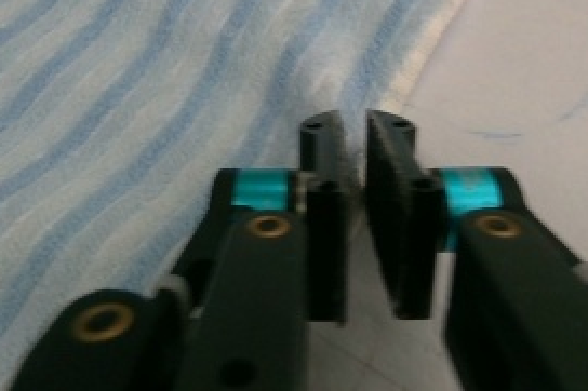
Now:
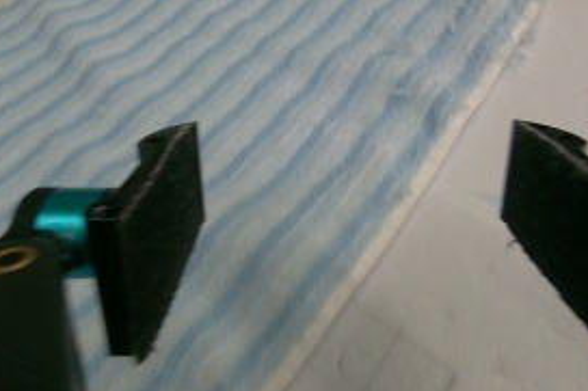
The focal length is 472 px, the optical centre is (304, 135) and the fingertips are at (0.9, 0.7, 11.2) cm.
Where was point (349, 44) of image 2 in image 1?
out of view
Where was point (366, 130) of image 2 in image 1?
[295, 37]
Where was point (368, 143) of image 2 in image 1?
[299, 62]
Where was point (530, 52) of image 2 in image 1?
out of view
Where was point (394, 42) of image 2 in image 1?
out of view
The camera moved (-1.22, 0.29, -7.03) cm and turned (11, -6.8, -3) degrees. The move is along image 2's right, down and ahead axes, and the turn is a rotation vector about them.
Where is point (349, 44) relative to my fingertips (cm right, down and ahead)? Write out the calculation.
In image 1: out of view, so can't triangulate
Depth ≈ 23.6 cm
Right of the camera = (x - centre x) × depth / focal length = (349 - 304) × 23.6 / 472 = 2.2 cm
Down from the camera = (y - centre y) × depth / focal length = (44 - 135) × 23.6 / 472 = -4.5 cm
From the fingertips = (right, down, depth) - fingertips = (2.2, -4.5, 23.6) - (0.9, 0.7, 11.2) = (1.3, -5.2, 12.4) cm
Between the fingers? no
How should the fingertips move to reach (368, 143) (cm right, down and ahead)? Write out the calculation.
In image 1: (299, 62)
Lens distortion: small
With the camera's turn undone = (299, 62) rotated by (-11, 6.8, 3) degrees = (357, 154)
Parallax in x = 357 - 368 = -11 px
Pixels from centre = 357 - 304 = 53 px
Depth = (focal length × move right - pixels from centre × move ahead) / parallax = (472 × (-1.22) - 53 × (-7.03)) / (-11) = (-575.84 - (-372.59)) / (-11) = -203.25 / (-11) = 18.5 cm
Right of the camera = (x - centre x) × depth / focal length = (368 - 304) × 18.5 / 472 = 2.5 cm
Down from the camera = (y - centre y) × depth / focal length = (143 - 135) × 18.5 / 472 = 0.3 cm
From the fingertips = (right, down, depth) - fingertips = (2.5, 0.3, 18.5) - (0.9, 0.7, 11.2) = (1.6, -0.4, 7.3) cm
Between the fingers? no
